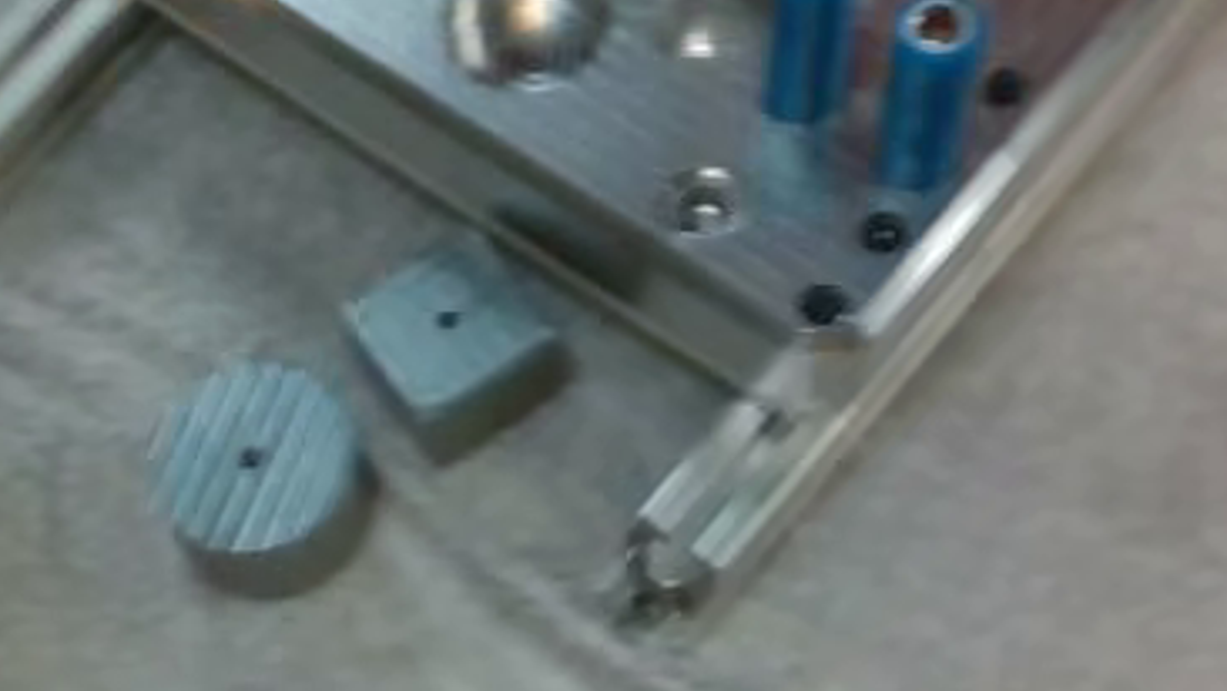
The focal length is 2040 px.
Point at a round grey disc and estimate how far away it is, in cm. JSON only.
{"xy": [259, 454], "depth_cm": 48.4}
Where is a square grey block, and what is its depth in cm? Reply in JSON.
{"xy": [454, 337], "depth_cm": 48.8}
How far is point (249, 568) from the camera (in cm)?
48.4
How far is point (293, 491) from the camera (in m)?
0.480
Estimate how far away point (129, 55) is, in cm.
55.6
